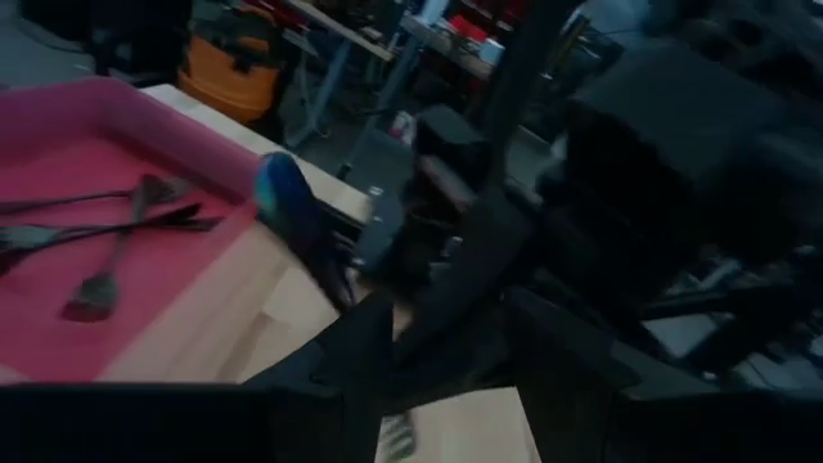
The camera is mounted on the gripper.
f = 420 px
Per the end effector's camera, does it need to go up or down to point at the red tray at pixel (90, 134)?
up
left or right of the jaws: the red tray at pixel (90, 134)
left
